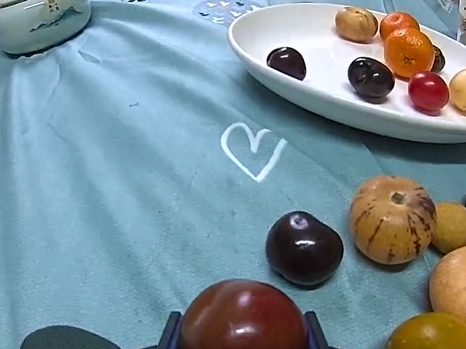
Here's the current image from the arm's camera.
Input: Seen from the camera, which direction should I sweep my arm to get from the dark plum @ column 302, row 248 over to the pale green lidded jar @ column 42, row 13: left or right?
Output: Left
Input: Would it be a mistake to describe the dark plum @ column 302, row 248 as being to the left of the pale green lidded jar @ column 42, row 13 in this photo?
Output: Yes
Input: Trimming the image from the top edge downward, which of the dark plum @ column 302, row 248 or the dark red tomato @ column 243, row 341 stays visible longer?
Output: The dark red tomato
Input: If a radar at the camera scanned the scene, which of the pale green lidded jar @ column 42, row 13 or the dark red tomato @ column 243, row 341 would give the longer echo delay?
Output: The pale green lidded jar
